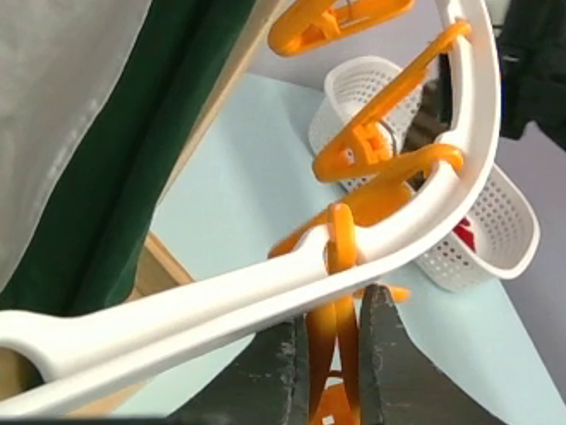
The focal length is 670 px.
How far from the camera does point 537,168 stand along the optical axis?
94.7cm

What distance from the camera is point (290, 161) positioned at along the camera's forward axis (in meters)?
0.783

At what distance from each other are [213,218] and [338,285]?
1.764 ft

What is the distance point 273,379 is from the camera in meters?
0.093

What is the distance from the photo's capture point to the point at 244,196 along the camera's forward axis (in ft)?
2.290

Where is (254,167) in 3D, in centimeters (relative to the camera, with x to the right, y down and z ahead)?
(-3.3, -4.9, 73.8)

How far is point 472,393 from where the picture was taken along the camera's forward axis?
74.7cm

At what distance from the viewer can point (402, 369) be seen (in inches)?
3.75

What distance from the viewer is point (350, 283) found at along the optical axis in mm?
122

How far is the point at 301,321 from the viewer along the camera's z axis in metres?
0.120

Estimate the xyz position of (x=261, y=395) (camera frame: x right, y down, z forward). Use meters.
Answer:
(-0.003, 0.024, 0.088)

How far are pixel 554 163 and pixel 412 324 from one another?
35.4 centimetres

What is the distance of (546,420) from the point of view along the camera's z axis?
0.801 metres

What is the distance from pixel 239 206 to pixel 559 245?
19.16 inches

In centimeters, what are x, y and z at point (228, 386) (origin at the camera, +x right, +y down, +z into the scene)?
(-0.8, 2.4, 9.2)
